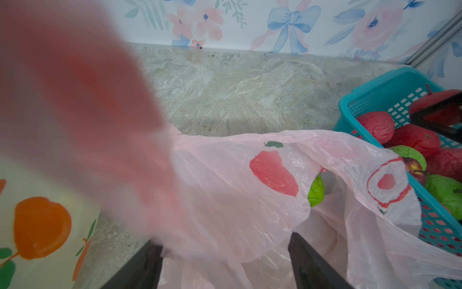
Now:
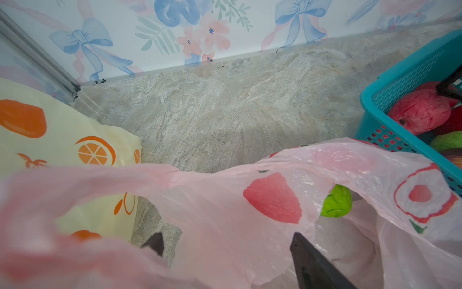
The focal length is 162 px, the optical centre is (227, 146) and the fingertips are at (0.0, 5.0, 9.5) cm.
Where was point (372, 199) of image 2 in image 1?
[351, 183]
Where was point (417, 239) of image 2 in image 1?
[380, 220]
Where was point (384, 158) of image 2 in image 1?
[365, 148]
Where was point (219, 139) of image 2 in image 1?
[204, 126]
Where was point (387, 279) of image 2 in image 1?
[351, 258]
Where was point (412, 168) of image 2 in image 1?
[385, 158]
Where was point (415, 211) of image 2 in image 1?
[380, 197]
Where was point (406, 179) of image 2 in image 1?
[379, 168]
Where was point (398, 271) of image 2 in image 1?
[360, 250]
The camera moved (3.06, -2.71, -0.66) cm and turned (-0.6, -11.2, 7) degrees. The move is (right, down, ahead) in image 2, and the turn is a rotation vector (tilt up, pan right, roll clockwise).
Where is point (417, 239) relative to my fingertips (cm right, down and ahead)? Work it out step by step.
In image 1: (380, 220)
Lens distortion: small
With the camera's turn undone = (380, 220) rotated by (0.6, 11.2, -7) degrees = (465, 211)
Parallax in x = 465 - 417 = 48 px
Pixels from centre = 465 - 227 = 238 px
Depth = (focal length × move right - pixels from centre × move ahead) / parallax = (162 × 3.06 - 238 × (-0.66)) / 48 = (495.72 - (-157.08)) / 48 = 652.8 / 48 = 13.6 cm
Right of the camera ≈ 16.0 cm
Down from the camera ≈ 7.3 cm
Offset = (right, down, depth) - fingertips = (16.0, 7.3, 13.6) - (0.0, 5.0, 9.5) = (16.0, 2.3, 4.1) cm
Between the fingers? no
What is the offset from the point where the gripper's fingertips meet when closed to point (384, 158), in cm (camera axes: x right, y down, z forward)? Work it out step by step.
In image 1: (365, 148)
Lens distortion: small
With the camera's turn undone = (365, 148) rotated by (0.6, 11.2, -7) degrees = (430, 124)
Parallax in x = 430 - 384 = 46 px
Pixels from centre = 430 - 227 = 203 px
Depth = (focal length × move right - pixels from centre × move ahead) / parallax = (162 × 3.06 - 203 × (-0.66)) / 46 = (495.72 - (-133.98)) / 46 = 629.7 / 46 = 13.7 cm
Right of the camera = (x - centre x) × depth / focal length = (384 - 227) × 13.7 / 162 = 13.3 cm
Down from the camera = (y - centre y) × depth / focal length = (158 - 146) × 13.7 / 162 = 1.0 cm
Offset = (right, down, depth) - fingertips = (13.3, 1.0, 13.7) - (0.0, 5.0, 9.5) = (13.3, -4.0, 4.2) cm
Between the fingers? no
